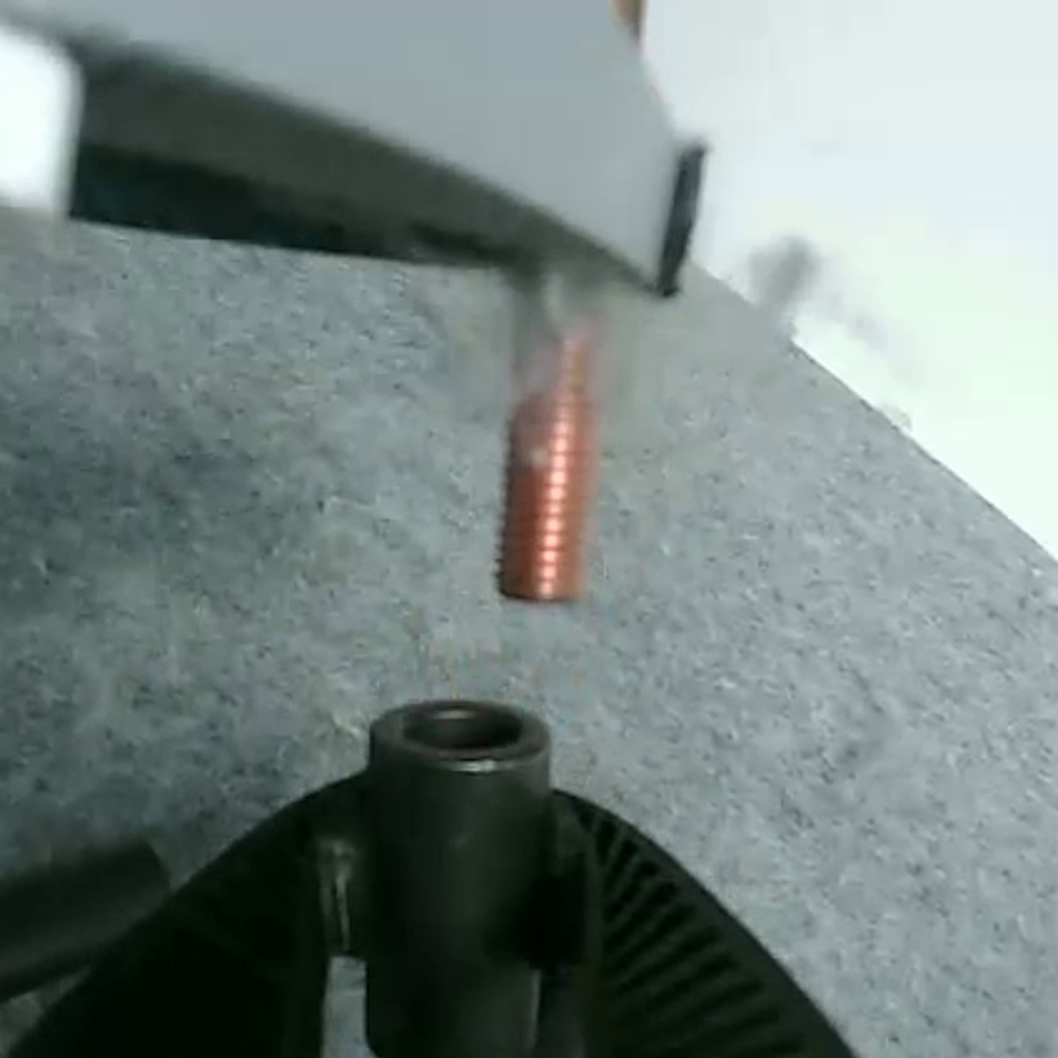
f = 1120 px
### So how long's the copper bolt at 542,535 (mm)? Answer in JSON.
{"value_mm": 25}

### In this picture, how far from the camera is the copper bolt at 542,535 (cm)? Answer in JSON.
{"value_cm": 10.8}

